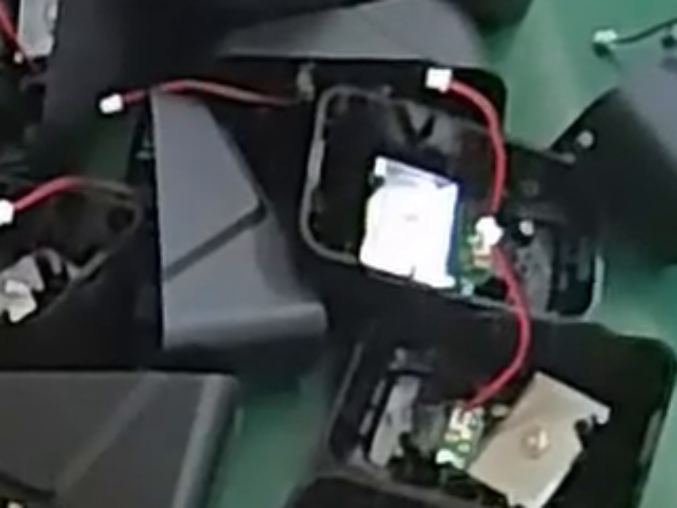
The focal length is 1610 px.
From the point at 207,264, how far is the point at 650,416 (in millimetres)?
95

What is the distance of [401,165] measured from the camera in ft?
1.241

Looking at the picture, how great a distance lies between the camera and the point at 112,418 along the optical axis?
31.9 centimetres

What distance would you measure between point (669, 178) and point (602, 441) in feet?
0.213

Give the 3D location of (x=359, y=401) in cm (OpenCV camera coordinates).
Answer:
(0.5, 3.3, 35.7)

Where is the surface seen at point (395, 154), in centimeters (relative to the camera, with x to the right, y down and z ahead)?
(1.3, -2.3, 37.1)

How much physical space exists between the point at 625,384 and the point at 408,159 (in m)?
0.076

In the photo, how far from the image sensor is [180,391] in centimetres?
31.9

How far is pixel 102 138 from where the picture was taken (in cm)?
36.9

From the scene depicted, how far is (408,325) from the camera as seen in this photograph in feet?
1.151

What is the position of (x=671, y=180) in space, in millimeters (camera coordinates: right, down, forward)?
(72, -16, 357)

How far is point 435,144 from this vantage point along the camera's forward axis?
0.373 metres

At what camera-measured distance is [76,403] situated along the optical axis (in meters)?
0.319

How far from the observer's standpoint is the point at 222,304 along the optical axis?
334 mm

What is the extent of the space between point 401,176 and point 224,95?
0.046 m

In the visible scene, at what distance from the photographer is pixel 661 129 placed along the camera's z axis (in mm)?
353

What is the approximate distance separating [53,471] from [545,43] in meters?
0.172
